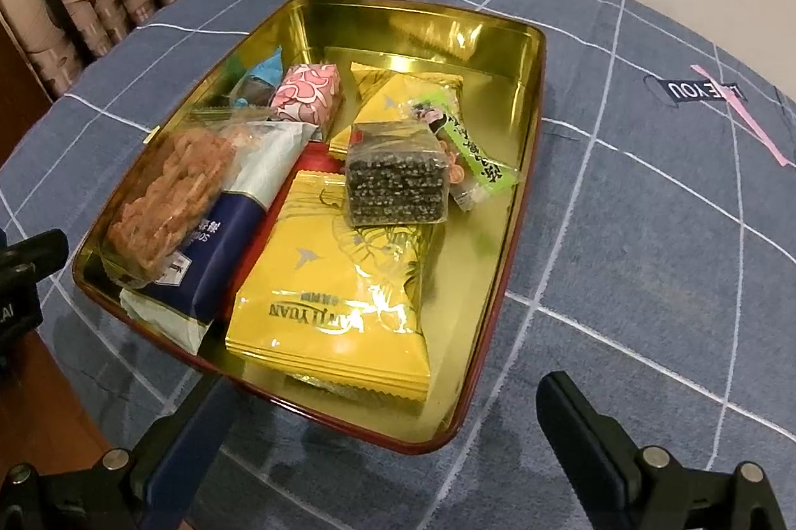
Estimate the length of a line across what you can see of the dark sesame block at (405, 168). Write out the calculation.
Real span ≈ 3.6 cm
Endpoints: (345, 171), (449, 166)
Apparent span = √((449 - 345)² + (171 - 166)²) = 104 px
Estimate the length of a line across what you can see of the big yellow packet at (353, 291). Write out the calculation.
Real span ≈ 6.2 cm
Endpoints: (316, 384), (379, 228)
Apparent span = √((379 - 316)² + (384 - 228)²) = 168 px
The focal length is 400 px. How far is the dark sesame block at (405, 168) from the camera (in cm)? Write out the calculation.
Depth = focal length × real span / apparent span = 400 × 3.6 / 104 = 13.8 cm
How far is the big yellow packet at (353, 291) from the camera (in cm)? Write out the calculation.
Depth = focal length × real span / apparent span = 400 × 6.2 / 168 = 14.8 cm
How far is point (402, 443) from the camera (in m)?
0.108
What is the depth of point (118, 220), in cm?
15.6
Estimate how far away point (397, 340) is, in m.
0.131
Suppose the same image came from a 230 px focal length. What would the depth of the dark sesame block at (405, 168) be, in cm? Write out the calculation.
Depth = focal length × real span / apparent span = 230 × 3.6 / 104 = 8.0 cm
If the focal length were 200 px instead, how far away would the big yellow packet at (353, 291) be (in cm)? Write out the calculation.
Depth = focal length × real span / apparent span = 200 × 6.2 / 168 = 7.4 cm
